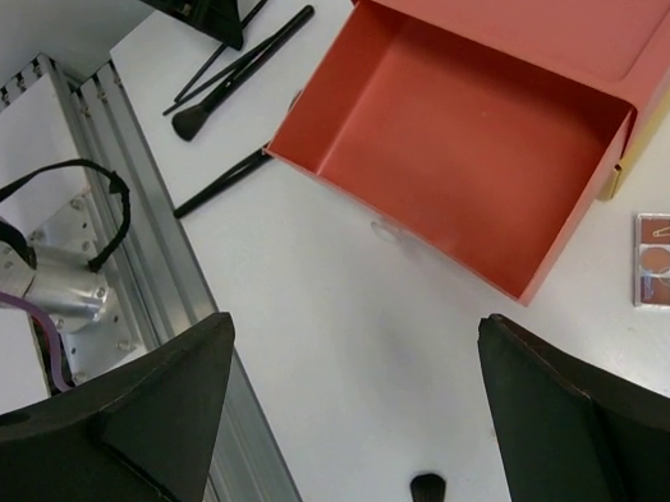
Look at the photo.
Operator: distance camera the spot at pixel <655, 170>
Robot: Approximately 34.7 cm
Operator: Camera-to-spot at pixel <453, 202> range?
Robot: Approximately 32.5 cm
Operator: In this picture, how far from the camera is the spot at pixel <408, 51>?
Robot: Approximately 36.0 cm
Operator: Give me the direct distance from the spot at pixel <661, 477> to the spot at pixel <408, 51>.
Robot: Approximately 34.7 cm
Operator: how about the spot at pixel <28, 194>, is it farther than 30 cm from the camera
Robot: Yes
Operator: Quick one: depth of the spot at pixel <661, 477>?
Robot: Approximately 5.8 cm
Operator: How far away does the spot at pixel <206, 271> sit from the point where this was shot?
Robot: Approximately 48.7 cm
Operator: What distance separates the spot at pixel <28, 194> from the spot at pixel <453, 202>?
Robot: Approximately 52.5 cm
